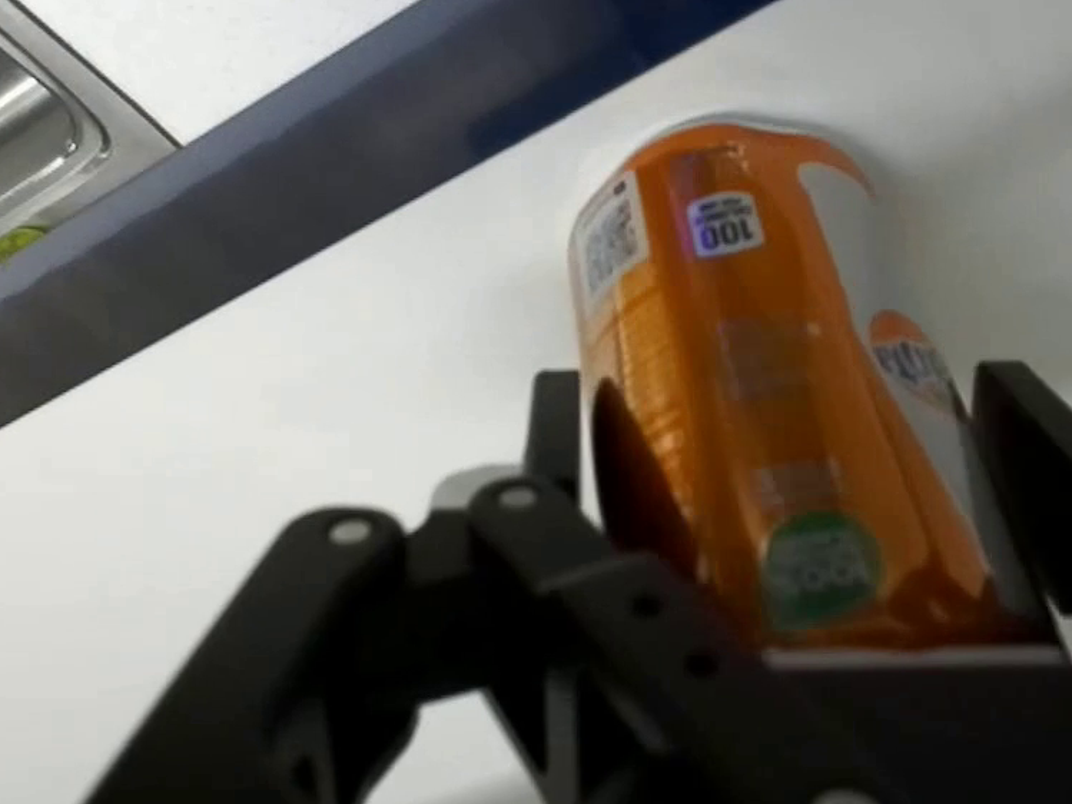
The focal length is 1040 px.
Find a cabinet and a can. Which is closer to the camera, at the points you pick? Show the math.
Cabinet: pixel (234, 192), depth: about 23.4 cm
Can: pixel (730, 276), depth: about 15.3 cm
Compare the depths: 15.3 < 23.4
Answer: can
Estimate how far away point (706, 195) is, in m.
0.165
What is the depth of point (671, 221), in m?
0.165
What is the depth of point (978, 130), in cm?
18.3
